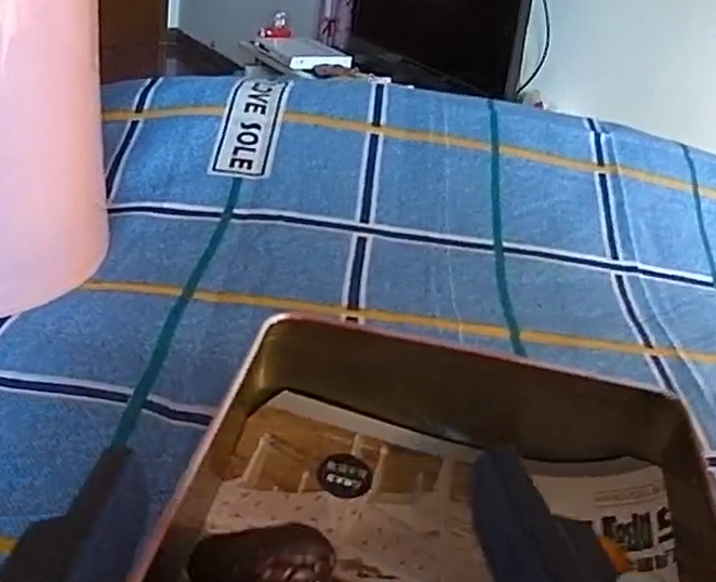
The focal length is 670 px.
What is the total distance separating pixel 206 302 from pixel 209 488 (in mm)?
128

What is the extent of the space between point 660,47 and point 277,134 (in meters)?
1.316

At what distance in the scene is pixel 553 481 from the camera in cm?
22.6

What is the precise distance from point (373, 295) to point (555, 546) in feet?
0.775

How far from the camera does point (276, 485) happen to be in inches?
8.24

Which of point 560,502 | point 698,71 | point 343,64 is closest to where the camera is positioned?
point 560,502

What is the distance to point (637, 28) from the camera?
1.398m

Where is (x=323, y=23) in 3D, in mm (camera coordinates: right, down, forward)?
(-117, -1007, 2348)

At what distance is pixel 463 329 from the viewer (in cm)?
30.4

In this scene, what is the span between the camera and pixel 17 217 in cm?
25.5

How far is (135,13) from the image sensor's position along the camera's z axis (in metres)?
3.917

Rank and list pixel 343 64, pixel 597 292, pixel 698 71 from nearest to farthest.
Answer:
pixel 597 292 < pixel 698 71 < pixel 343 64

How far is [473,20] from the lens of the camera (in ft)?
5.371

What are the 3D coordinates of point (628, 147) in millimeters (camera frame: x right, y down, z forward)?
(191, -99, 430)

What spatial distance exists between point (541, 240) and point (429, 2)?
1.589m

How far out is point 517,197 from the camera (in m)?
0.396

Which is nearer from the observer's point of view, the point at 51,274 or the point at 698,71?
the point at 51,274

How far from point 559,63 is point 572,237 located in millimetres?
1428

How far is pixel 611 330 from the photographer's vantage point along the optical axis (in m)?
0.324

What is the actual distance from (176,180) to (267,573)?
0.881 feet

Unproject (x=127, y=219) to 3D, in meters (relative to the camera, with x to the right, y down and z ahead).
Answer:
(-0.129, -0.041, 0.354)

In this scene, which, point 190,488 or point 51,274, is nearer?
point 190,488

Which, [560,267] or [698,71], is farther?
[698,71]
